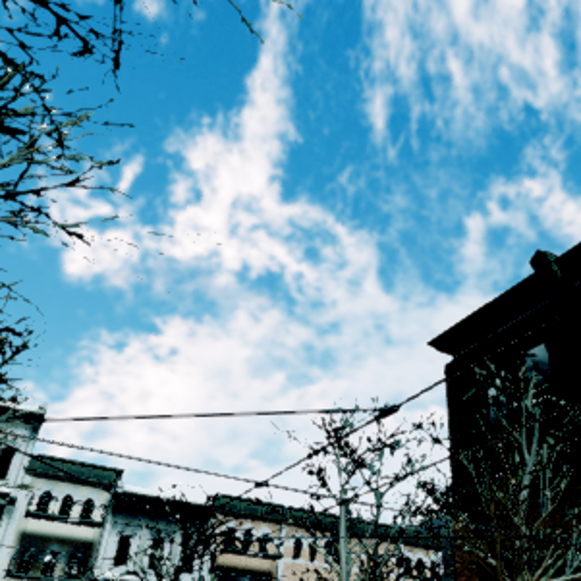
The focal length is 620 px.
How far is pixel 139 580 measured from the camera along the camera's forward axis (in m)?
29.8

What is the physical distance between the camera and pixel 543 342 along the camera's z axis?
18.3 meters

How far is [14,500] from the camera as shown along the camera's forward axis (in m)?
29.5

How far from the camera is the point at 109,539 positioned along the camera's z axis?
3062 cm

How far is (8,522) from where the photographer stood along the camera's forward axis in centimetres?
2922

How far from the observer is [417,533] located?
3820 centimetres

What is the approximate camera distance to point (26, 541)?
96.3ft

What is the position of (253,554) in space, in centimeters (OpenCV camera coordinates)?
(-157, 1378, 3259)

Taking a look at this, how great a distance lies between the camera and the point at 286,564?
33.8m

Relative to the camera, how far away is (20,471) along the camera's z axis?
30.4 metres
